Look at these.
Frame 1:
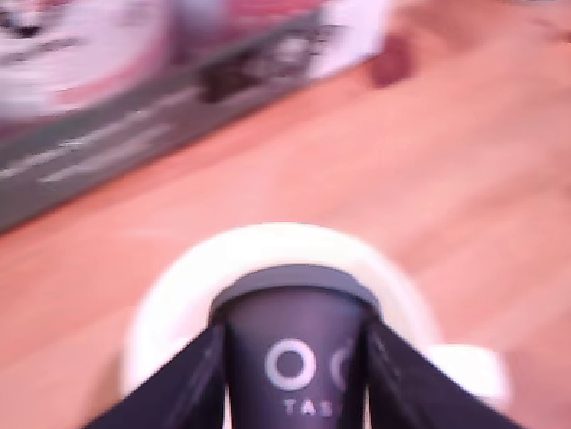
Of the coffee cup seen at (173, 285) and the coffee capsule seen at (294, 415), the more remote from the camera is the coffee cup.
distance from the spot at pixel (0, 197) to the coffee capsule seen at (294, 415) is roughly 186 millimeters
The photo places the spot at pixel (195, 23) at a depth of 278 millimeters.
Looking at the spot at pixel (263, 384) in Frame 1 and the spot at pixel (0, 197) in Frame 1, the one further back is the spot at pixel (0, 197) in Frame 1.
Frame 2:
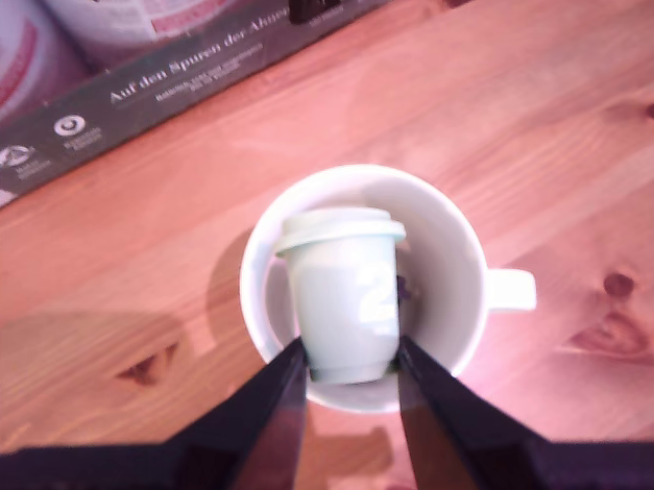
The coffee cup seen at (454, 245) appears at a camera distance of 166 millimeters.
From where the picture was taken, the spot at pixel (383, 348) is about 118 millimeters away.
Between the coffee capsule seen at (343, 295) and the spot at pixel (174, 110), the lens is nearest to the coffee capsule seen at (343, 295).
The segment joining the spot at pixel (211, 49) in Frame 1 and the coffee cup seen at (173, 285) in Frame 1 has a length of 140 millimeters.
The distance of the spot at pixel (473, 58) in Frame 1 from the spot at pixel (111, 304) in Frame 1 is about 228 millimeters.
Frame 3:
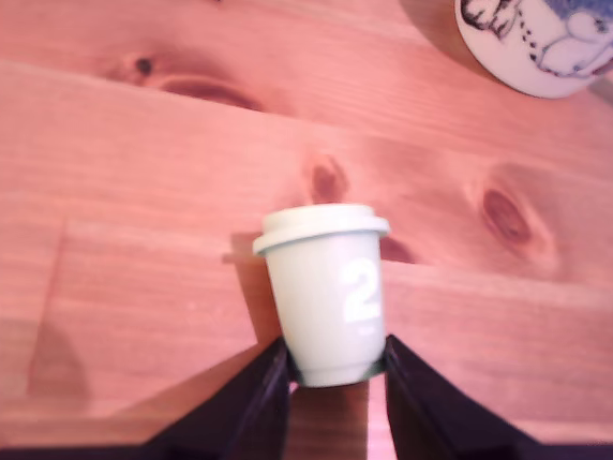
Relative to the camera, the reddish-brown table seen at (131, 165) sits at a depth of 144 millimeters.
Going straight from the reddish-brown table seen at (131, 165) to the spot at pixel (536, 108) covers 158 millimeters.
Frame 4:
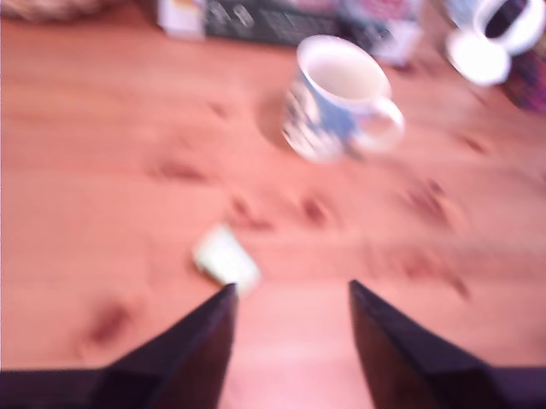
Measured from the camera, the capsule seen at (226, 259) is 280 millimeters away.
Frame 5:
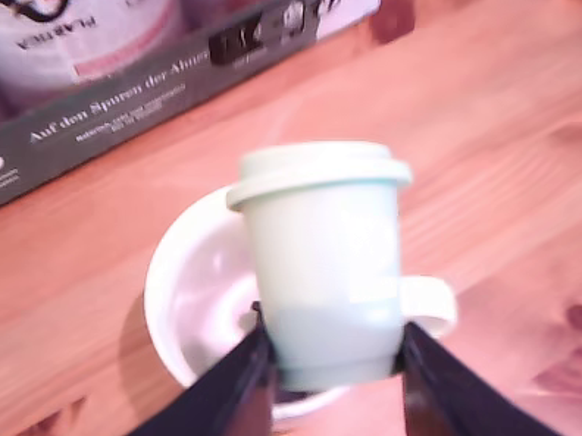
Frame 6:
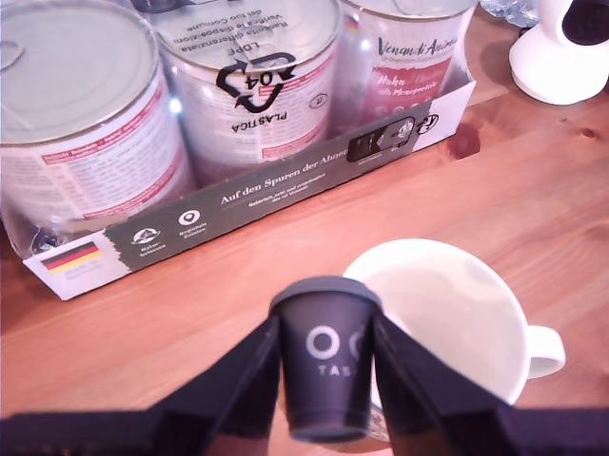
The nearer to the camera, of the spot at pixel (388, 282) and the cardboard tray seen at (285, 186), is the spot at pixel (388, 282).
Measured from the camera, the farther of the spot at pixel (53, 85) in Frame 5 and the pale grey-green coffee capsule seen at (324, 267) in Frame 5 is the spot at pixel (53, 85) in Frame 5.
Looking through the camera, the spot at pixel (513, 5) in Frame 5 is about 382 millimeters away.
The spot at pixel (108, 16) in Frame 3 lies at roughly 160 millimeters from the camera.
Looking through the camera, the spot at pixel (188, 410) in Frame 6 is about 79 millimeters away.
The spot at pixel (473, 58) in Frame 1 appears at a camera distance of 355 millimeters.
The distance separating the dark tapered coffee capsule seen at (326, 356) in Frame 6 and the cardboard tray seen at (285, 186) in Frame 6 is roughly 179 millimeters.
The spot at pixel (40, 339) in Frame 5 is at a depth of 295 millimeters.
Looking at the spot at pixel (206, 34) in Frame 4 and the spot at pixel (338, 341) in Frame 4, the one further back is the spot at pixel (206, 34) in Frame 4.
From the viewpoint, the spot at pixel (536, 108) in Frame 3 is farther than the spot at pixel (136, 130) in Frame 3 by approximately 51 millimeters.
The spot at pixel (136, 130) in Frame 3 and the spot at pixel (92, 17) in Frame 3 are 43 millimeters apart.
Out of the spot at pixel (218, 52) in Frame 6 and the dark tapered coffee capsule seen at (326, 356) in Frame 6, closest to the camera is the dark tapered coffee capsule seen at (326, 356) in Frame 6.
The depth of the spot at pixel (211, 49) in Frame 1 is 290 millimeters.
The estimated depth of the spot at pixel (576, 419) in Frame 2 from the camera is 227 millimeters.
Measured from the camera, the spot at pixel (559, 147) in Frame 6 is 350 millimeters away.
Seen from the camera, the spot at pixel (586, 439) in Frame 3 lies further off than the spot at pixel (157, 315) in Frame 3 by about 20 millimeters.
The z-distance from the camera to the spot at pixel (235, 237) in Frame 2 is 236 millimeters.
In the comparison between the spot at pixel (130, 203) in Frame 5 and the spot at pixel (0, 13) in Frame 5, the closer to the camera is the spot at pixel (0, 13) in Frame 5.
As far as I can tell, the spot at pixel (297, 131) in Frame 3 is 164 millimeters from the camera.
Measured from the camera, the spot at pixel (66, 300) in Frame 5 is 303 millimeters away.
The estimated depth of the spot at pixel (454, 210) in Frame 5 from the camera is 325 millimeters.
